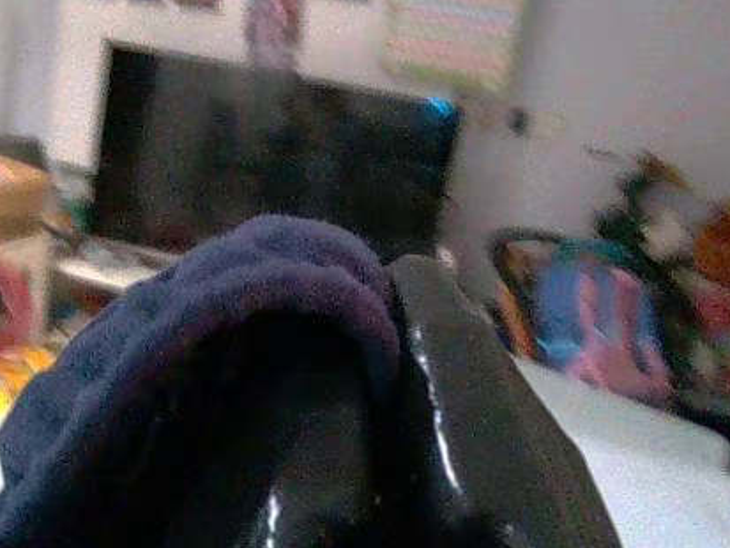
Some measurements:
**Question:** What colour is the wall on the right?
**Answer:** The wall on the right is pale grey.

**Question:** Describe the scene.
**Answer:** A black gripper with dark navy fabric at its fingers is in the foreground of a blurry, cluttered room. A large dark screen stands behind it against a pale wall. On the right are a white surface, a blue and pink item and a pile of colourful things.

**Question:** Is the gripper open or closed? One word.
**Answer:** Closed

**Question:** In this photo, does pixel [352, 356] lie less than 1.5 in from the point the shot was taken from? (Y/N)
**Answer:** N

**Question:** Does the dark navy garment near [136, 444] lie beyond 6 in of the camera? (Y/N)
**Answer:** N

